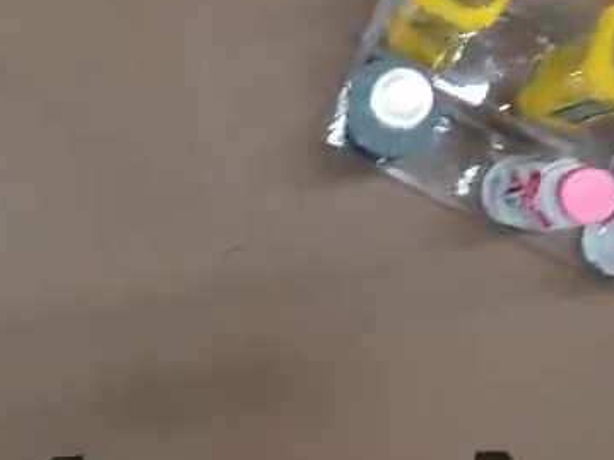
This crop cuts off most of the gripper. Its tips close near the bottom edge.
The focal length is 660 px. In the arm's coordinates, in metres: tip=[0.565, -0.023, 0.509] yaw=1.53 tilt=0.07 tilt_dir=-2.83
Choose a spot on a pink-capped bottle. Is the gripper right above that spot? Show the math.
Pink-capped bottle: at (529, 190)
Spot straight below the gripper: (330, 257)
Gap right in the image ~ 0.157 m
Gap up in the image ~ 0.064 m
Image right, in the arm's axes = (cos(yaw), sin(yaw)) = (cos(1.53), sin(1.53)) = (0.041, 0.999)
Image up, in the arm's axes = (-sin(yaw), cos(yaw)) = (-0.999, 0.041)
Move = gap right * image right + gap up * image up = 0.157 * (0.041, 0.999) + 0.064 * (-0.999, 0.041) = (-0.057, 0.159) m
Goal = tip + move = (0.565, -0.023) + (-0.057, 0.159) = (0.508, 0.136) m
Length of the move = sqrt((-0.057)**2 + 0.159**2) = 0.169 m
Lined up (within 0.02 m)? 0.169 >= 0.02, so no
